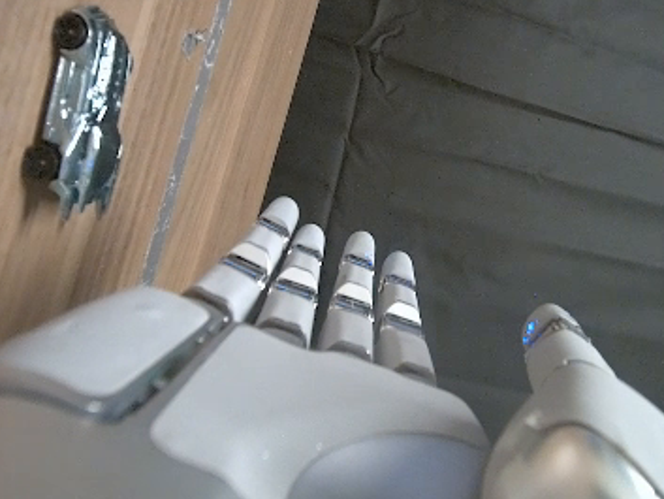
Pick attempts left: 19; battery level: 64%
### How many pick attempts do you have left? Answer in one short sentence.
I have 19 pick attempts left.

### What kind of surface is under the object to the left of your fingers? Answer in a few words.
A wood-grain tabletop

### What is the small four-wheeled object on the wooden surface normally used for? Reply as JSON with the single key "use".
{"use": "playing with"}

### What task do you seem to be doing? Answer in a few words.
Reaching for a toy car

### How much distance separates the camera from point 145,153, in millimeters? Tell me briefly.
About 249 mm from the camera.

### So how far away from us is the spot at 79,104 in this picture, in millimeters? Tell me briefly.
Close to 169 mm.

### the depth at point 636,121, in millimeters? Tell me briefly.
Somewhere near 551 mm.

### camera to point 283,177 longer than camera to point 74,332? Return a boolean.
True

